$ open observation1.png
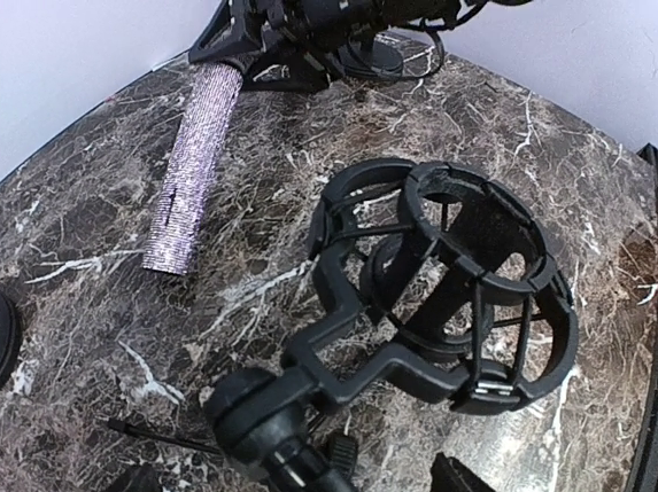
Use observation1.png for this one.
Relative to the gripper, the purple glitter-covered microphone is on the left.
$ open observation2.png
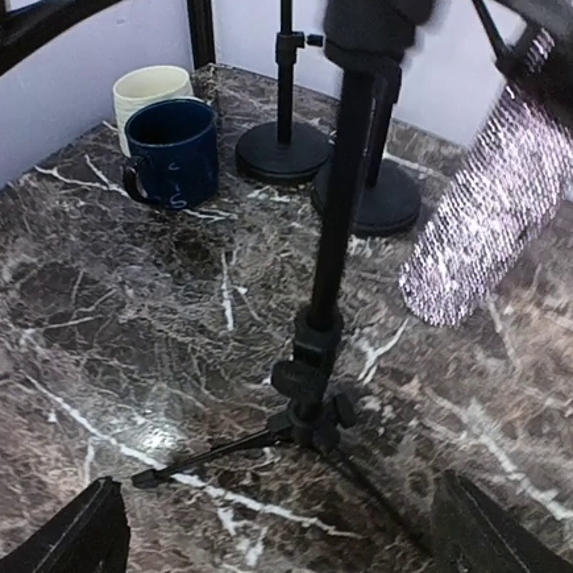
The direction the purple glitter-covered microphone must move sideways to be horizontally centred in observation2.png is left.
